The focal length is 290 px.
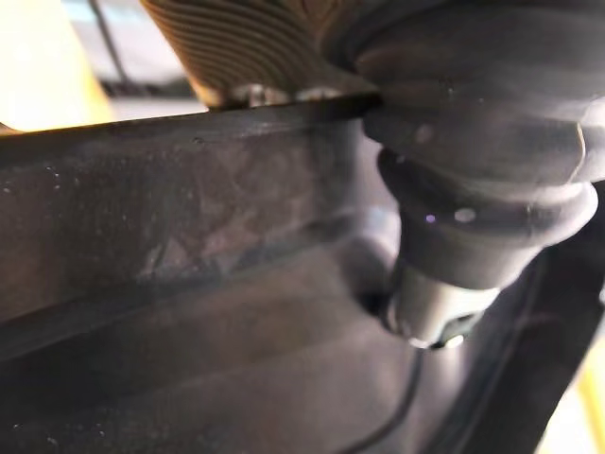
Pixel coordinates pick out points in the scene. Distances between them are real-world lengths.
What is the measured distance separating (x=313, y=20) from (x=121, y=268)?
7.2 centimetres

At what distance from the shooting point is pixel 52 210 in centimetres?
6.3

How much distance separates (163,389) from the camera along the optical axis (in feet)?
0.26

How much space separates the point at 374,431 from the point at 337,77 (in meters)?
0.13

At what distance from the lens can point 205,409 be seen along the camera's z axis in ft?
0.28

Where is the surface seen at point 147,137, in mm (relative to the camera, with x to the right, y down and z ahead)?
(-35, -21, 61)

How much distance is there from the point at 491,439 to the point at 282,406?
11.2 cm

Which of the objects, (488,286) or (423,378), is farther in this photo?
(423,378)

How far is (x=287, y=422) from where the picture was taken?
0.10 metres

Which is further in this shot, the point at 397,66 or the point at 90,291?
the point at 90,291

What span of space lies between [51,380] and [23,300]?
21 millimetres

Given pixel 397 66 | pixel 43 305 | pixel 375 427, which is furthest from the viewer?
pixel 375 427

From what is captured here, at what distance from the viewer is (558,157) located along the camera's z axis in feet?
0.14

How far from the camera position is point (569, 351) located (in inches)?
5.31

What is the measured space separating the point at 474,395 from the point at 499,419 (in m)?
0.01

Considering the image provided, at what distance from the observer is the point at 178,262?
8.0 centimetres

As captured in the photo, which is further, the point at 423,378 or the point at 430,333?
the point at 423,378

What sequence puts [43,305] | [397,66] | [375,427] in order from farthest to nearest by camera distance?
[375,427]
[43,305]
[397,66]

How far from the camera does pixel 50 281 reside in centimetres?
6.7

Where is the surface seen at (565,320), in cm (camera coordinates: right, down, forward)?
(12.4, 4.1, 13.9)

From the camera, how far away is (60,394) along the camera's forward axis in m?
0.07

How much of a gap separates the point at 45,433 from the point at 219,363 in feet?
0.14

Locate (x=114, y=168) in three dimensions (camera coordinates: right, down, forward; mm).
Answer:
(-45, -15, 66)
